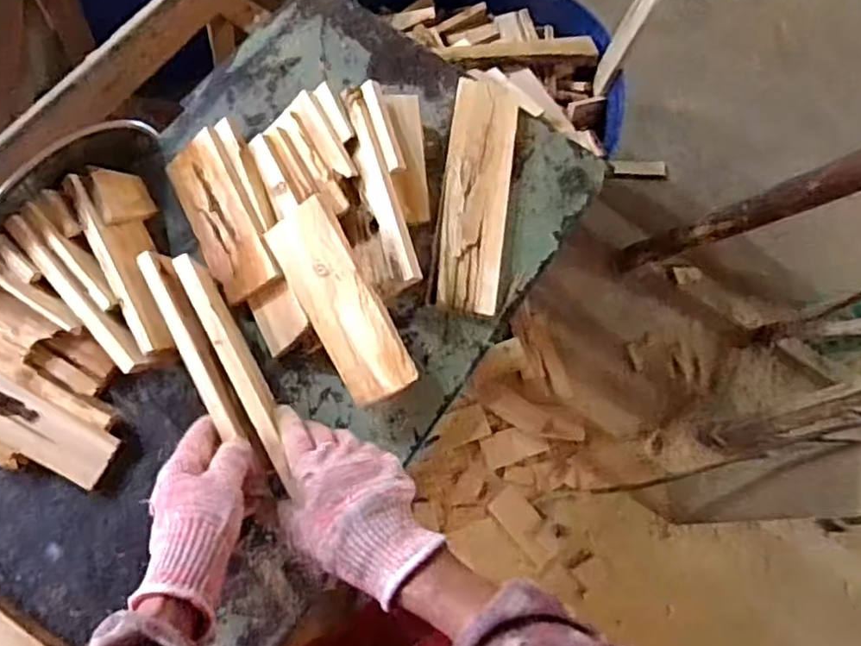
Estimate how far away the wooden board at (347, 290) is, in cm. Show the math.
Edges: (288, 211), (392, 397)
Real size ≈ 19.1 cm
Apparent size = √((392 − 288)² + (397 − 211)²) = 213 px
Focal length ≈ 670 px
Depth = focal length × real size ÷ apparent size = 670 × 19.1 ÷ 213 = 60.1 cm
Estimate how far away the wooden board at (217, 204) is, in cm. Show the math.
Edges: (195, 135), (261, 290)
Real size ≈ 16.5 cm
Apparent size = √((261 − 195)² + (290 − 135)²) = 168 px
Depth = focal length × real size ÷ apparent size = 670 × 16.5 ÷ 168 = 65.8 cm
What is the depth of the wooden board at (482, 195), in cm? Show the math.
Edges: (491, 74), (464, 314)
Real size ≈ 25.5 cm
Apparent size = √((491 − 464)² + (314 − 74)²) = 242 px
Depth = focal length × real size ÷ apparent size = 670 × 25.5 ÷ 242 = 70.6 cm
